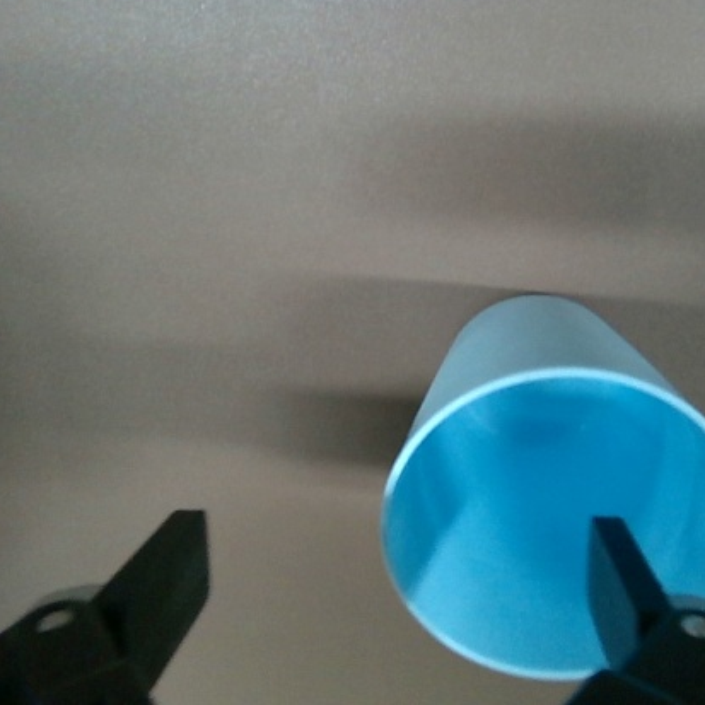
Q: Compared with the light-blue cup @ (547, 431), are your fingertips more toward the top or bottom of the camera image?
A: Bottom.
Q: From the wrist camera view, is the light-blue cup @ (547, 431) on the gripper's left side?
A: No.
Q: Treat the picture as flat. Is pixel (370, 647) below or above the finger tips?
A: Below.
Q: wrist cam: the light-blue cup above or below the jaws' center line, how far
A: Up 0.014 m.
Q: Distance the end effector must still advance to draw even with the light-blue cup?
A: 0.060 m.
